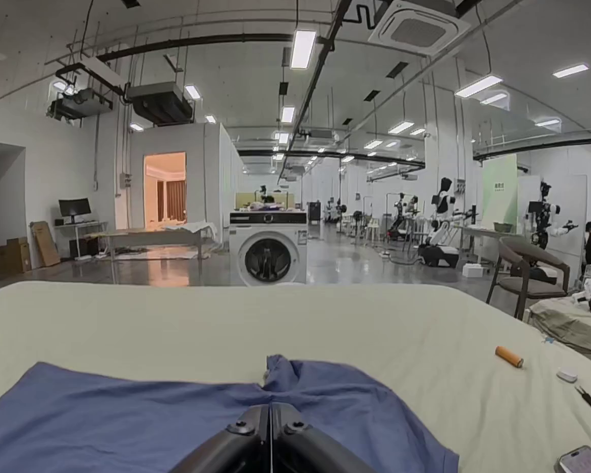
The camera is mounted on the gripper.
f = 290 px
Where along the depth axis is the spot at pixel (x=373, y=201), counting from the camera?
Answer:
828.7 centimeters.
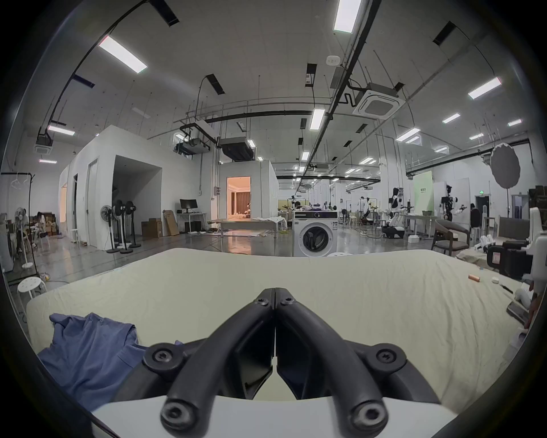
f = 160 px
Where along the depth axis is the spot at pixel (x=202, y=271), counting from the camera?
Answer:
70.7 centimeters.
